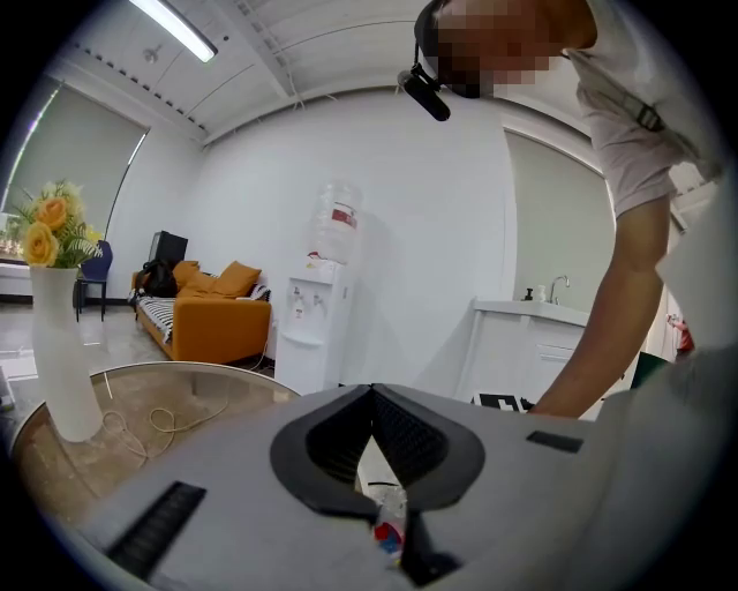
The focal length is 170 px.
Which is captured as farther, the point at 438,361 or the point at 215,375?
the point at 438,361

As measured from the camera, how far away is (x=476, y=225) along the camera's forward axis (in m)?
1.002

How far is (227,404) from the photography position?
0.321 metres

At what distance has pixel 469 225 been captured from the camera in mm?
1010

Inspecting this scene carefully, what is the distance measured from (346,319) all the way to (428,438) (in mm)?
1020

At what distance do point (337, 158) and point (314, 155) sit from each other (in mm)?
263

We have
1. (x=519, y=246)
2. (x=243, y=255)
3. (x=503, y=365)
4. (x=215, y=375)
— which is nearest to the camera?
(x=215, y=375)

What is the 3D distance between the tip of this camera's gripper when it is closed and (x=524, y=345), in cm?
68.5

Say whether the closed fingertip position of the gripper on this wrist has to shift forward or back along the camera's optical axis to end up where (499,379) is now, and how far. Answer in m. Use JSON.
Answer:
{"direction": "forward", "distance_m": 0.481}

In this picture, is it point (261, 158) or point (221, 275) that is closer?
point (221, 275)

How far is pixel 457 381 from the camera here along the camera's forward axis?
99.2cm

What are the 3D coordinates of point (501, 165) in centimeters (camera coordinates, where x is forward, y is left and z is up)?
(97.5, -100.8, 100.2)

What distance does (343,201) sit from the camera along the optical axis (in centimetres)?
89.7

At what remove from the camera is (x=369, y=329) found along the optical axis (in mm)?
1105

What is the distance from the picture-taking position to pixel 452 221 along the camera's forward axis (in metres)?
1.032

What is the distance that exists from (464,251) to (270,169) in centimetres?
192.5

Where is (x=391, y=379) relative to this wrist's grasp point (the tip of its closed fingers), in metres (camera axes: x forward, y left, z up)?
(0.960, -0.128, -0.497)

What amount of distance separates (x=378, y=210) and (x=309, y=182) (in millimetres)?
684

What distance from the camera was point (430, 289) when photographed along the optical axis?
1.045 metres

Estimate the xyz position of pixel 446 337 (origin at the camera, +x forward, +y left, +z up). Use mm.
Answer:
(1015, -472, -265)

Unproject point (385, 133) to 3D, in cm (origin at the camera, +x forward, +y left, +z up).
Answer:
(115.9, -12.7, 136.7)

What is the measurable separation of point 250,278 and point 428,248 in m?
1.331

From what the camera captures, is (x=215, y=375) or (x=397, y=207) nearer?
(x=215, y=375)

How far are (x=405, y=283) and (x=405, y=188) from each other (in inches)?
26.54

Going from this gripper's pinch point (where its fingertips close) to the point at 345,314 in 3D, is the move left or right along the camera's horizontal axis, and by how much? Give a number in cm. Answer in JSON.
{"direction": "left", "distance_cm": 15.6}

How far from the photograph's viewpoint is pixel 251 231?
1376 millimetres

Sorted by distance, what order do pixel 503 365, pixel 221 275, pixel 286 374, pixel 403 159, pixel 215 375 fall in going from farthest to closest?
pixel 221 275 > pixel 403 159 > pixel 286 374 > pixel 503 365 > pixel 215 375
